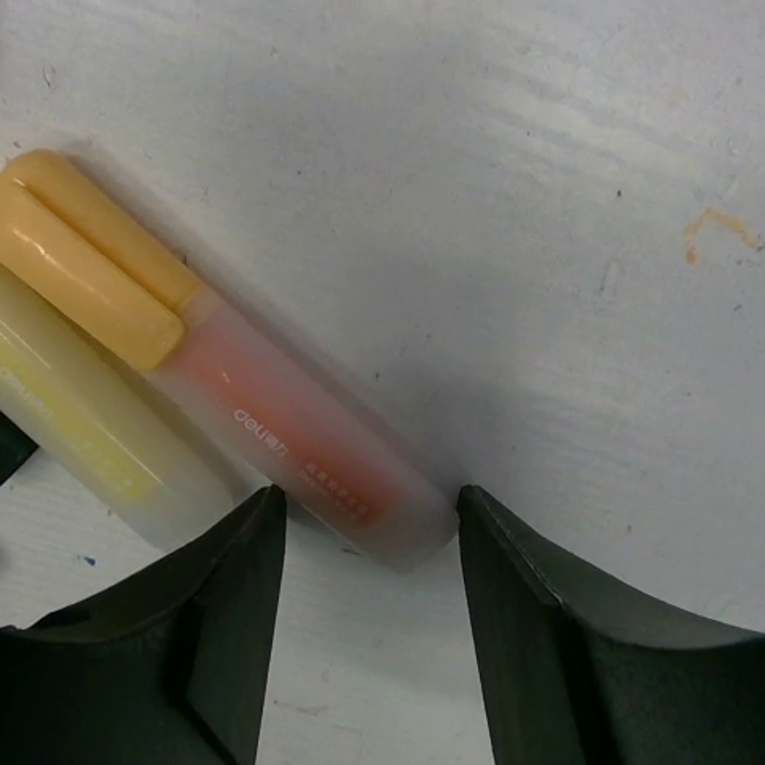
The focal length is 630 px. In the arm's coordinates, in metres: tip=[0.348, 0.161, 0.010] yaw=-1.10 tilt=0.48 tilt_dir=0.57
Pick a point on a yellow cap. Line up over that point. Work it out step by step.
Yellow cap: pixel (47, 222)
Going straight down, the gripper lands at: (370, 467)
Offset right in the picture ≈ -0.059 m
Offset up in the picture ≈ 0.059 m
Picture right, in the arm's axes = (cos(yaw), sin(yaw)) = (cos(-1.10), sin(-1.10)) = (0.454, -0.891)
Picture up, in the arm's axes = (-sin(yaw), cos(yaw)) = (0.891, 0.454)
Move = offset right × picture right + offset up × picture up = -0.059 × (0.454, -0.891) + 0.059 × (0.891, 0.454) = (0.026, 0.079) m
New position = tip + move = (0.348, 0.161) + (0.026, 0.079) = (0.374, 0.240) m
Length of the move = √(0.026² + 0.079²) = 0.083 m
Lined up to begin with (within 0.02 m)? 0.083 ≥ 0.02, so no
